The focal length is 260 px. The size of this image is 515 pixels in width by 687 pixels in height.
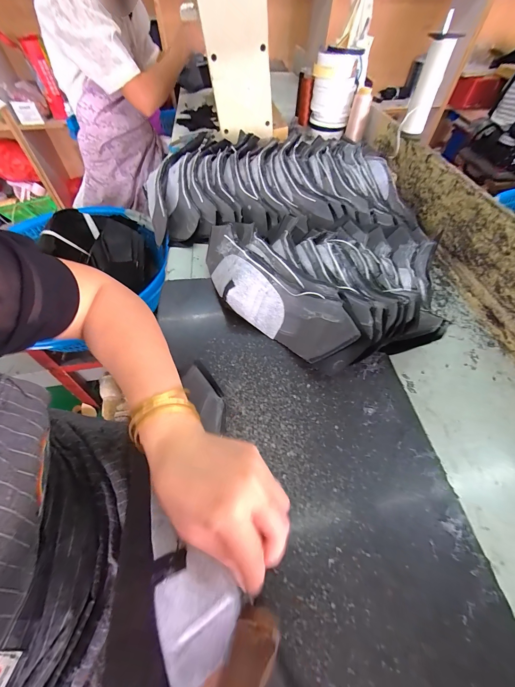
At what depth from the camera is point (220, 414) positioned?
279mm

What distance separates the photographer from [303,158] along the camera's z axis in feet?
1.868

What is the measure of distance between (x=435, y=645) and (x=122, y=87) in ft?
3.950

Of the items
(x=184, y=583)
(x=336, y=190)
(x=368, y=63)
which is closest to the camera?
(x=184, y=583)

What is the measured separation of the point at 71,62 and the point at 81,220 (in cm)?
43.5

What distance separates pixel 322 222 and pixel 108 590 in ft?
2.060

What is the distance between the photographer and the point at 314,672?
7.11 inches

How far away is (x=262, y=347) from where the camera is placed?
0.343 m

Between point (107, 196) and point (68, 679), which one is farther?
point (107, 196)

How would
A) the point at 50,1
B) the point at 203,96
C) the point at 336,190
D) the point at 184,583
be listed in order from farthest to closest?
1. the point at 203,96
2. the point at 50,1
3. the point at 336,190
4. the point at 184,583

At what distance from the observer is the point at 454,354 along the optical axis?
37.8cm

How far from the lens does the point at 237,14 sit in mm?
574

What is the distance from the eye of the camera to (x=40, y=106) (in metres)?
1.397

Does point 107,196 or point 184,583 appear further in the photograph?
point 107,196

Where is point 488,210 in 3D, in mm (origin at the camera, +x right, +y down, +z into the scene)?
(359, -206, 410)

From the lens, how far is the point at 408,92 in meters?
1.701

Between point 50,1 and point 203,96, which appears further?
point 203,96

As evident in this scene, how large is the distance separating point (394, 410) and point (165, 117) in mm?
1865

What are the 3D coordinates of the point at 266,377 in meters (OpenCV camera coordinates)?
(0.010, 0.041, 0.315)

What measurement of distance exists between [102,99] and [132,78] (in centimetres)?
18.5

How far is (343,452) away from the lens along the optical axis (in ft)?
0.874

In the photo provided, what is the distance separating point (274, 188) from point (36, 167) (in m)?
1.860

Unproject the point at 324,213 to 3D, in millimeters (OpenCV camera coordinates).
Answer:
(132, -257, 521)
